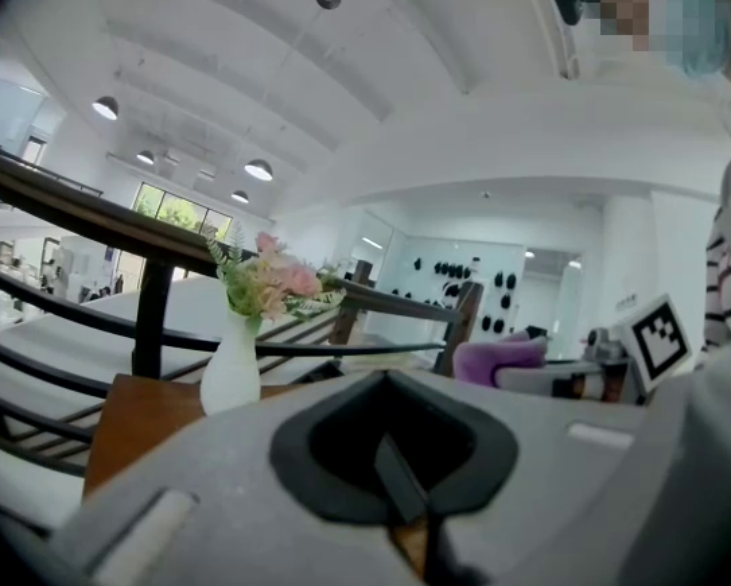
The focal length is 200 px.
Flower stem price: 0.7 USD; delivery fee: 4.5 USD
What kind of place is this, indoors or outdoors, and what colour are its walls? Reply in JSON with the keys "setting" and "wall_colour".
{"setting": "indoors", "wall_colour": "white"}
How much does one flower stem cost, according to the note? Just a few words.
0.7 USD per stem
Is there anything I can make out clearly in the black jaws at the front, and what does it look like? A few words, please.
A thin, dark grey, flat-looking piece
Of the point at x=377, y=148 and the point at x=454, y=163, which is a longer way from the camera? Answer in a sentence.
The point at x=377, y=148 is more distant.
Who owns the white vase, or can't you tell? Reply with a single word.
Unknown
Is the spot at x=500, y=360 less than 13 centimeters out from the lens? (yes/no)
No
